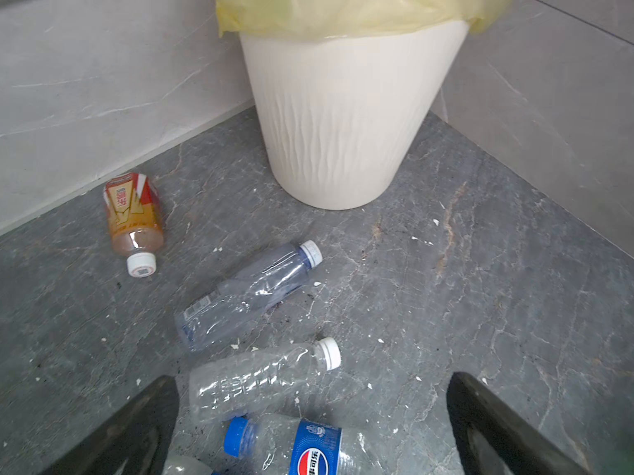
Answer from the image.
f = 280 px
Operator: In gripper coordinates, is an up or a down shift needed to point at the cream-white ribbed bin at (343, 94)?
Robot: up
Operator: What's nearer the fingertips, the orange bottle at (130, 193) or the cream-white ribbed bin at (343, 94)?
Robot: cream-white ribbed bin
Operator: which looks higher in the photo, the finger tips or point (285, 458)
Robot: the finger tips
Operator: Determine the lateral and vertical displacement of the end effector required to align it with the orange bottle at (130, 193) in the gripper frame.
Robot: 9.4 inches to the left / 1.2 inches down
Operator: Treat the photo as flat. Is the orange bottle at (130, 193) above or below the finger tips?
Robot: above
